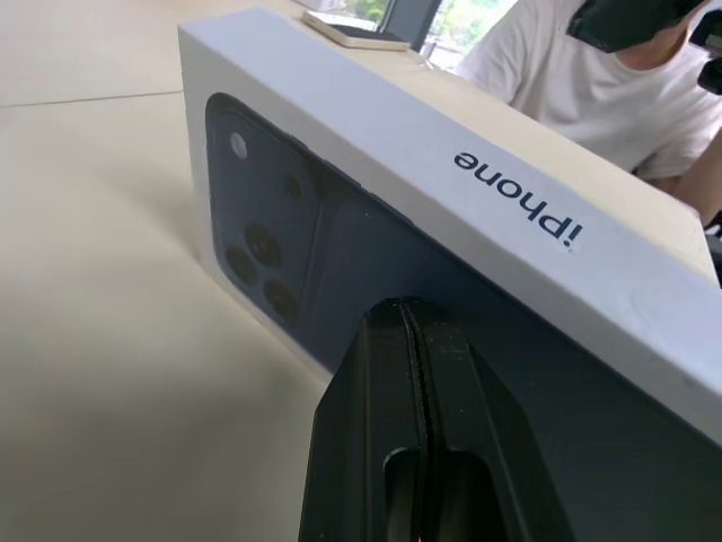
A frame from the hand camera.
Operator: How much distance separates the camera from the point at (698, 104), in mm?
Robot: It's about 774 mm away.
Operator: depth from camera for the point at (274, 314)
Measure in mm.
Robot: It's about 143 mm away.
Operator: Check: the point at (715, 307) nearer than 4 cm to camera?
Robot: nope
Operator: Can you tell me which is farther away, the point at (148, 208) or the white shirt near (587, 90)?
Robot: The white shirt near (587, 90) is deeper.
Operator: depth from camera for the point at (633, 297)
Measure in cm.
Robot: Around 8 cm.
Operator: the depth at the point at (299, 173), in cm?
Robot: 10 cm from the camera.
